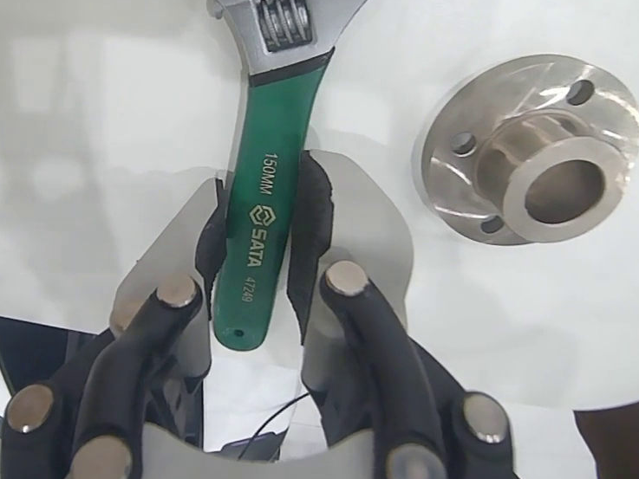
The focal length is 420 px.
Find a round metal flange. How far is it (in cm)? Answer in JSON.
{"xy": [531, 151], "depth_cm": 9.4}
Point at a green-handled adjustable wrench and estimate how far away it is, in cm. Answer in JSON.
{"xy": [285, 4], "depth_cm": 9.7}
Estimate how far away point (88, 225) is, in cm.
14.4
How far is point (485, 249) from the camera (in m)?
0.134
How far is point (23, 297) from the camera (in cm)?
16.5
